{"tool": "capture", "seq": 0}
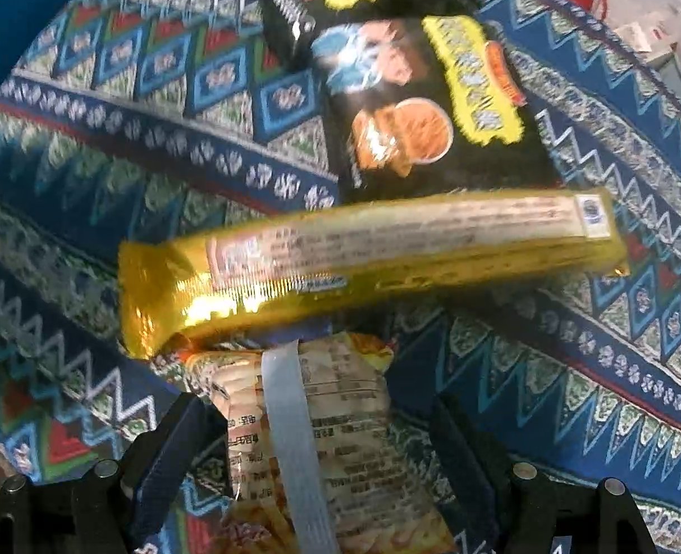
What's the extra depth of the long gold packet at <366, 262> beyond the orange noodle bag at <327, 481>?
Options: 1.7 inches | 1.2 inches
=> 1.2 inches
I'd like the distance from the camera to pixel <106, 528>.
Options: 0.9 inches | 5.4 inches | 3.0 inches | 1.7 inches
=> 1.7 inches
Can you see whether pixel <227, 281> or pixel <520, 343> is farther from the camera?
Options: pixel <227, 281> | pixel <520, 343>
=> pixel <520, 343>
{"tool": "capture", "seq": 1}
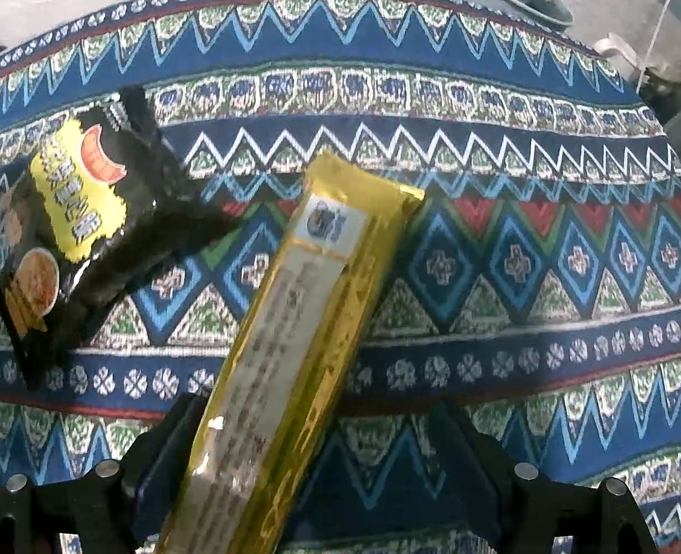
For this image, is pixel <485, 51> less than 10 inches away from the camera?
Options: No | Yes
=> Yes
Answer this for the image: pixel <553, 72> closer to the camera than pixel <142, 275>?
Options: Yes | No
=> No
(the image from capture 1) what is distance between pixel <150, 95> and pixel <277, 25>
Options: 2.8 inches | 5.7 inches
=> 2.8 inches
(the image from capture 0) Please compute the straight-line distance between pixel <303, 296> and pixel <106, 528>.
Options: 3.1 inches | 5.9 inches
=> 3.1 inches
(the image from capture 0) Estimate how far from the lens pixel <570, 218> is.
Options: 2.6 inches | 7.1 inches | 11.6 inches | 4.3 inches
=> 4.3 inches
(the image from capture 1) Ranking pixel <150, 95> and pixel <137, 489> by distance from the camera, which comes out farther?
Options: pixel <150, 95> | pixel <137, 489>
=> pixel <150, 95>
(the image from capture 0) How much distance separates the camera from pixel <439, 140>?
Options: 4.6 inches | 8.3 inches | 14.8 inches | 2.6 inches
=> 4.6 inches
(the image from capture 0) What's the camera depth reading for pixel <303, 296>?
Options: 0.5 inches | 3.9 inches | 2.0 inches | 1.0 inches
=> 3.9 inches
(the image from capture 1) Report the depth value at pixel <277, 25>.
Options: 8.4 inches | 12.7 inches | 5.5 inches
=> 5.5 inches
